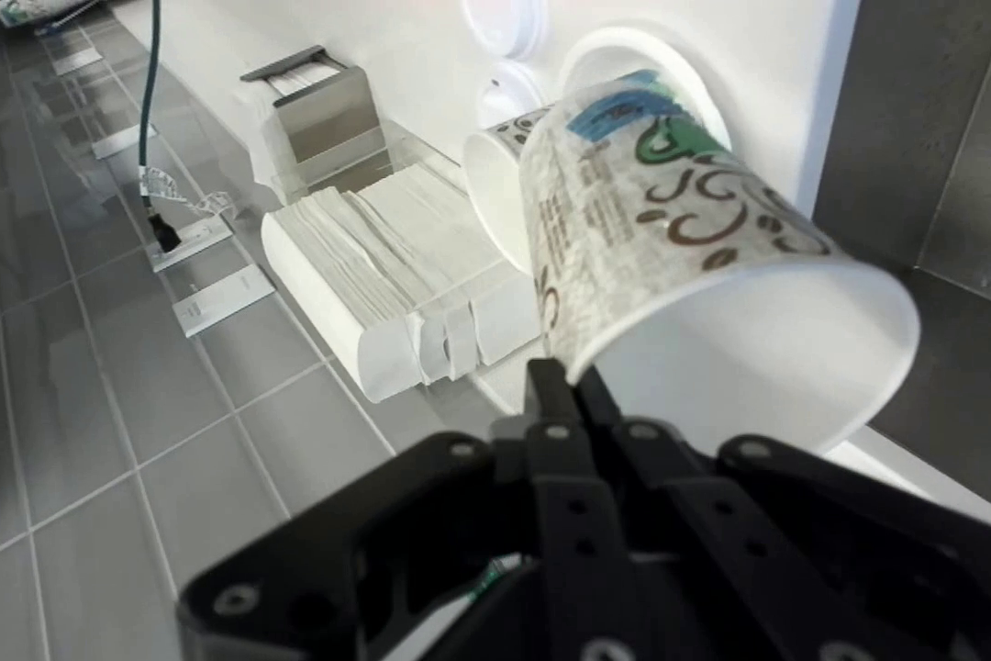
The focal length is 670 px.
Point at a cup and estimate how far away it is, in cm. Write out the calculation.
Location: (746, 333)
Endpoints: (520, 160), (855, 429)
Apparent size = sqrt((855 - 520)**2 + (429 - 160)**2) = 430 px
Physical size ~ 12.8 cm
Distance from the camera = focal length * physical size / apparent size = 670 * 12.8 / 430 = 19.9 cm
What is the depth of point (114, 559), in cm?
55.4
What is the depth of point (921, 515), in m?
0.103
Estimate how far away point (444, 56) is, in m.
0.581
